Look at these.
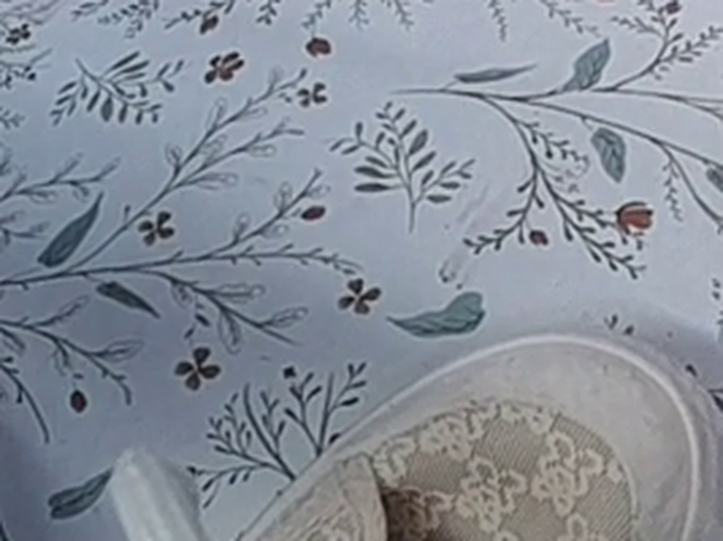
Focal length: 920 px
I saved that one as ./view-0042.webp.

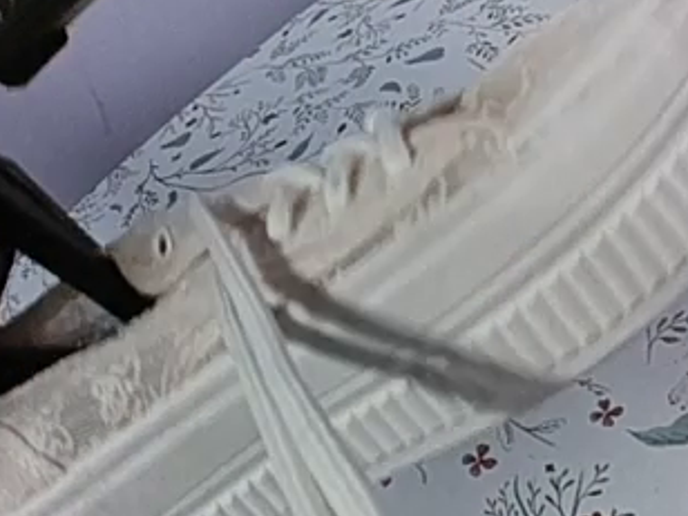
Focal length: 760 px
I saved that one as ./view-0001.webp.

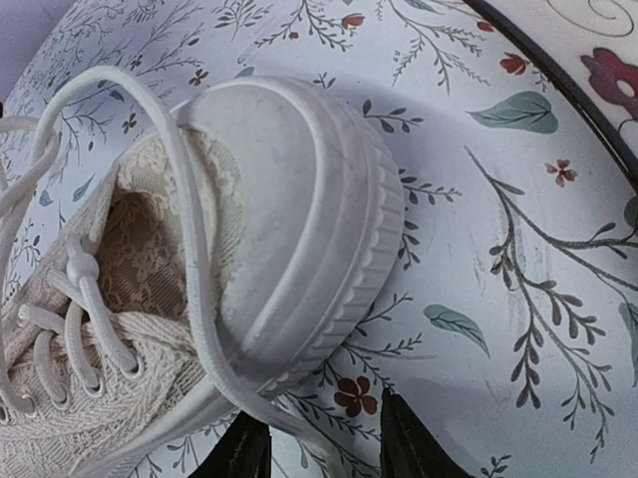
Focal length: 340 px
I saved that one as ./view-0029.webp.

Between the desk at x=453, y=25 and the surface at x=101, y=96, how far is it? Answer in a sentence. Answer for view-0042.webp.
As the crow flies, the surface at x=101, y=96 to the desk at x=453, y=25 is 14.7 cm.
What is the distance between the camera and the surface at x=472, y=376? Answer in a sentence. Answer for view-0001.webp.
Along the camera's viewing axis, the surface at x=472, y=376 is 15.5 cm out.
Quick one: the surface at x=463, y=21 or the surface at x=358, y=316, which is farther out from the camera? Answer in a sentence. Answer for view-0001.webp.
Comparing how far the surface at x=358, y=316 and the surface at x=463, y=21 are from the camera, the farther is the surface at x=463, y=21.
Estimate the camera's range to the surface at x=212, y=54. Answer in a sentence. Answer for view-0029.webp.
The surface at x=212, y=54 has a depth from the camera of 16.7 cm.
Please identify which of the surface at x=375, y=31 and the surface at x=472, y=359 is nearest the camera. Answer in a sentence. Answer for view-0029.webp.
From the camera's viewpoint, the closer of the surface at x=375, y=31 and the surface at x=472, y=359 is the surface at x=472, y=359.
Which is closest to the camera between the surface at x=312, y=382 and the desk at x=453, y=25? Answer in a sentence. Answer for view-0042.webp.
In the comparison between the surface at x=312, y=382 and the desk at x=453, y=25, the closer to the camera is the surface at x=312, y=382.
